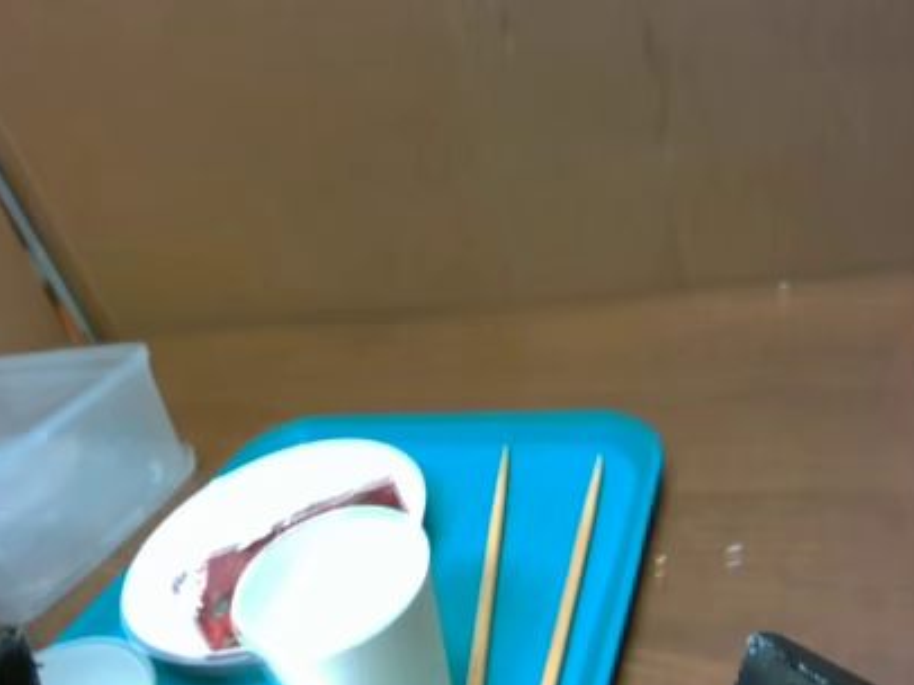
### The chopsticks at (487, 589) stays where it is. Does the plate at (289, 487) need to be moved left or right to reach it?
right

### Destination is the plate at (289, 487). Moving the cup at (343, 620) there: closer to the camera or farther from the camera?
farther

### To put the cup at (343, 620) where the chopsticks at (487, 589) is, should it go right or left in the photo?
right

